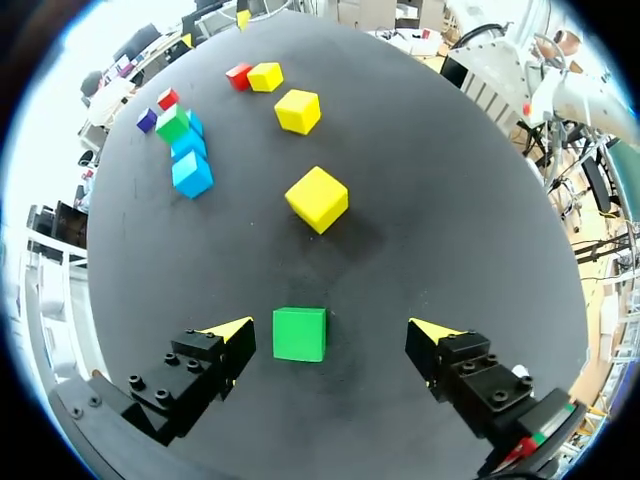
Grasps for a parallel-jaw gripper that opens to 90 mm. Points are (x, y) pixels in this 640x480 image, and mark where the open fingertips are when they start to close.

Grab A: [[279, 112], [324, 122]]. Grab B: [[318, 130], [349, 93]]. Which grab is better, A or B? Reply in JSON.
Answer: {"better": "A", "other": "slips"}

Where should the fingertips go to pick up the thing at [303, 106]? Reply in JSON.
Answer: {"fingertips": [[278, 138], [320, 99]]}

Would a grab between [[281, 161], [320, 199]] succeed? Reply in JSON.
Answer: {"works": false, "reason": "finger_hits_object"}

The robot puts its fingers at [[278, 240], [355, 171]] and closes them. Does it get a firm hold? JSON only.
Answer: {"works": true}

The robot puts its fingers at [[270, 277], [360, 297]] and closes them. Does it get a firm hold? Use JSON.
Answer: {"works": false, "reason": "misses"}

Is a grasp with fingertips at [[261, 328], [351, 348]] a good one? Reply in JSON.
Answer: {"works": true}

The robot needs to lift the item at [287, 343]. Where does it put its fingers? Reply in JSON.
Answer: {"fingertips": [[268, 326], [343, 335]]}

